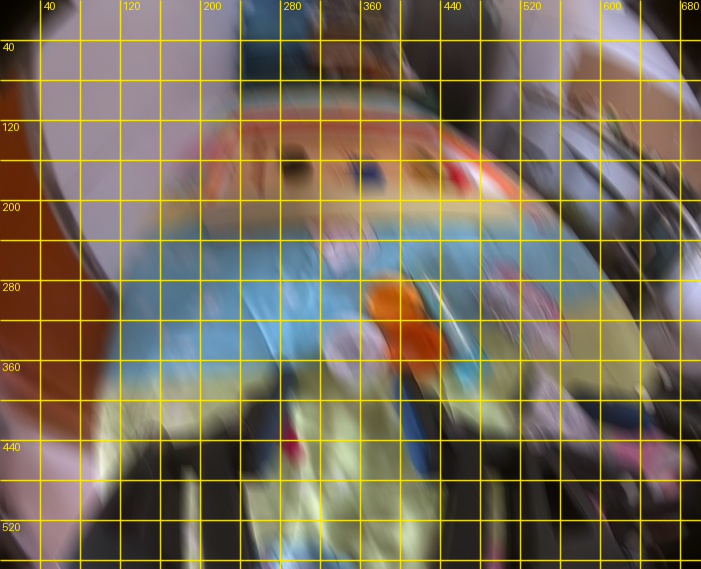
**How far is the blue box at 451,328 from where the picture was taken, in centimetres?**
14.2cm.

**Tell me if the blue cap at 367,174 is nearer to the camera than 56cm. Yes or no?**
Yes.

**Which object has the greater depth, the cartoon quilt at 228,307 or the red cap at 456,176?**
The red cap.

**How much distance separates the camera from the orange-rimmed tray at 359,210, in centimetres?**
19.5cm.

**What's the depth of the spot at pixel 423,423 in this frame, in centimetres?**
7.7cm.

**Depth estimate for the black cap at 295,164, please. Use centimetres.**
22.9cm.

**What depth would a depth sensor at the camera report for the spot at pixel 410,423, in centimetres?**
8.4cm.

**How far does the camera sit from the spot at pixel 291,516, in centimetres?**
8.5cm.

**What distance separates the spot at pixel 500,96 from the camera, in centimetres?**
148.5cm.

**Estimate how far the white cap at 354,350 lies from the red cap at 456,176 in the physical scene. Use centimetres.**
24.8cm.

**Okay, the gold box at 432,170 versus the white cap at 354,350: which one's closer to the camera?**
The white cap.

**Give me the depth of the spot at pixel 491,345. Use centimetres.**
14.9cm.

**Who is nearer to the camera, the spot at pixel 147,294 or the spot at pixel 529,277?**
The spot at pixel 147,294.

